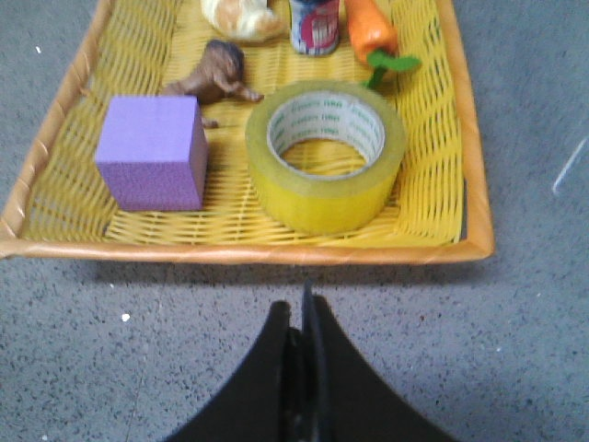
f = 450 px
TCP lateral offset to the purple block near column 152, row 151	left by 9 cm
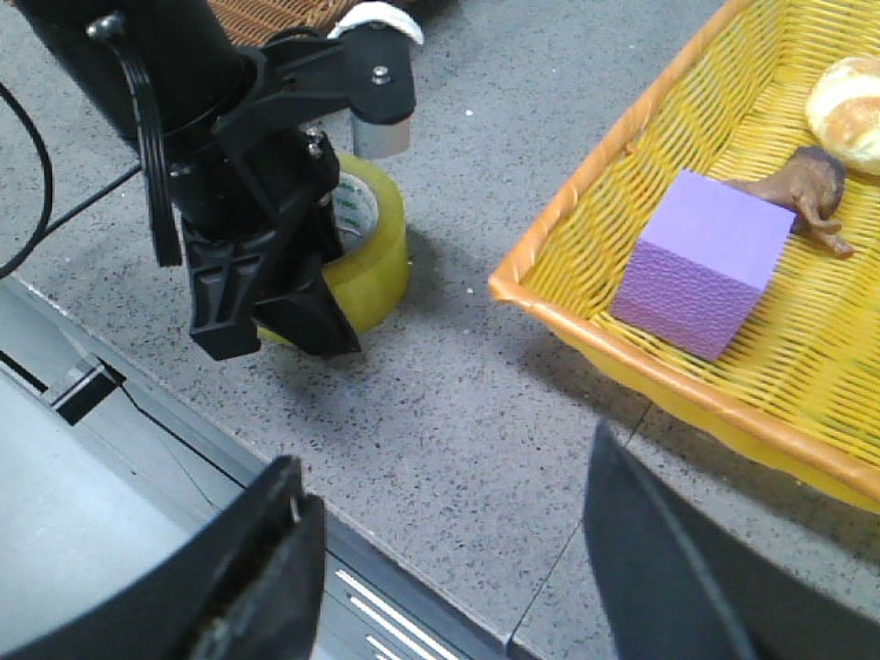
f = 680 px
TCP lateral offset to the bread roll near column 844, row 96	right by 25 cm
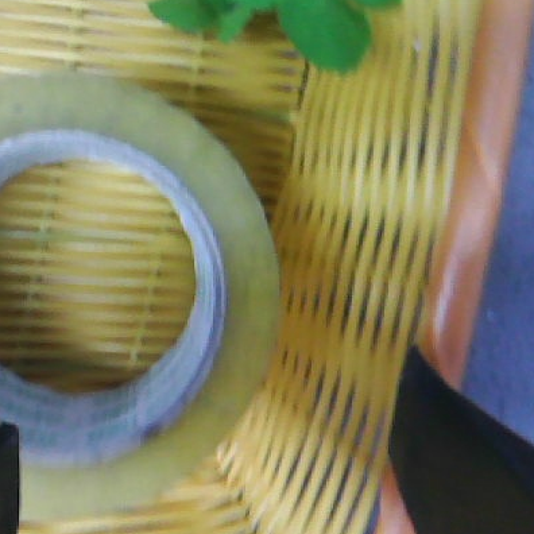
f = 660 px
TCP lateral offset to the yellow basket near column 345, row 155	right by 4 cm
